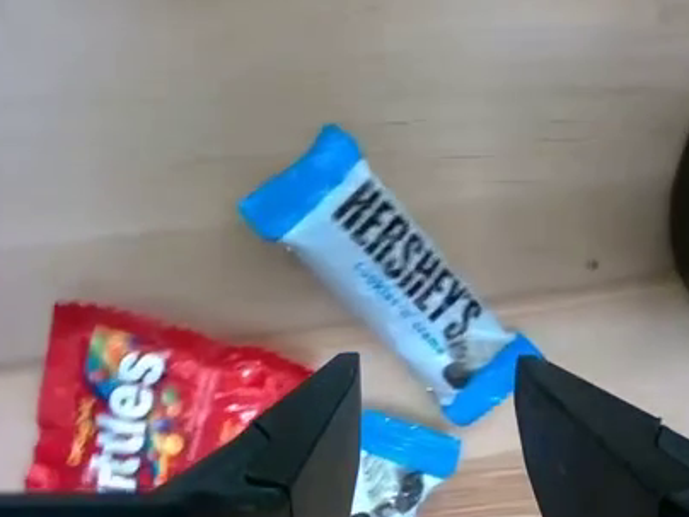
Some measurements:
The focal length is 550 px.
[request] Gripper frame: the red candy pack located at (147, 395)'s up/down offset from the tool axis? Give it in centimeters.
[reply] down by 2.2 cm
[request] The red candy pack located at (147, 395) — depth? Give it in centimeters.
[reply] 14.5 cm
